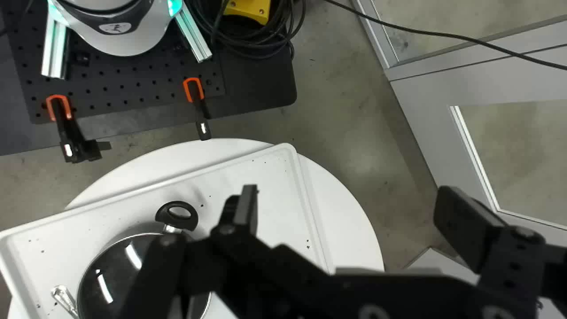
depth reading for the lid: 726 mm
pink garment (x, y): can't see any pink garment
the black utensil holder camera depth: not found
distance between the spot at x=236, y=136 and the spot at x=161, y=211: 905 mm
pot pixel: x=165, y=215
